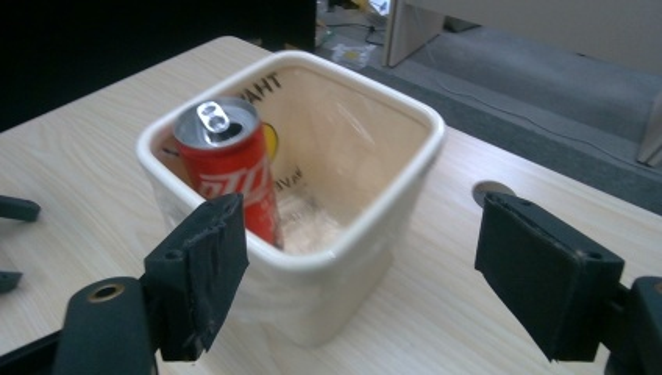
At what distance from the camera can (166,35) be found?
1.04 metres

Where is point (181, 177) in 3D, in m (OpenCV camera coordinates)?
(-0.104, -0.007, 0.237)

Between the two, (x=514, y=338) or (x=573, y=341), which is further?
(x=514, y=338)

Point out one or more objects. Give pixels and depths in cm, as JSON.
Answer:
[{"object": "can", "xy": [228, 175], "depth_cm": 21.3}]

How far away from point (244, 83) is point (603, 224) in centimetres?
38.1

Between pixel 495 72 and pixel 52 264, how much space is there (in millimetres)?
1929

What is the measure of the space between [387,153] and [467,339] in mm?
164

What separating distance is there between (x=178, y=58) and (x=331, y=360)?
52.4 cm

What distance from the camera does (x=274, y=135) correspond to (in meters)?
0.31

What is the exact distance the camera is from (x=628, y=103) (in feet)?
5.18

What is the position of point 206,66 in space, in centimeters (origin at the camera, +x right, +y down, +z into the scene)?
(-20.0, -19.6, 54.8)

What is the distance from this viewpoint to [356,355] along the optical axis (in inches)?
10.47

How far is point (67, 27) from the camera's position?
0.81 m

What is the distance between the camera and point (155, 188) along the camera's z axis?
0.21 m

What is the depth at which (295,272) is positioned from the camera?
0.15 m

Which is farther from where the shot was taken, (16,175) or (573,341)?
(16,175)

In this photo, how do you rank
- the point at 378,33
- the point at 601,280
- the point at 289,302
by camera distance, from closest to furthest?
1. the point at 601,280
2. the point at 289,302
3. the point at 378,33

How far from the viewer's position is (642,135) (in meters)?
1.44
